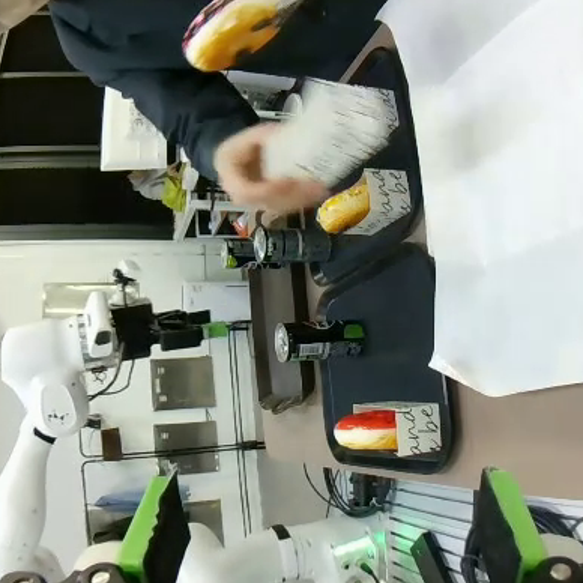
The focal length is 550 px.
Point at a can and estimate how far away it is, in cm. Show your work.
Location: (335, 338)
Endpoints: (275, 342), (363, 339)
Span in pixels = √((363 − 275)² + (342 − 339)²) = 88 px
Physical span ≈ 11.1 cm
Depth = focal length × physical span / span in pixels = 550 × 11.1 / 88 = 69.4 cm
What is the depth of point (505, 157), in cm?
40.6
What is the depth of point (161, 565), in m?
0.114
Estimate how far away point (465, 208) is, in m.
0.447
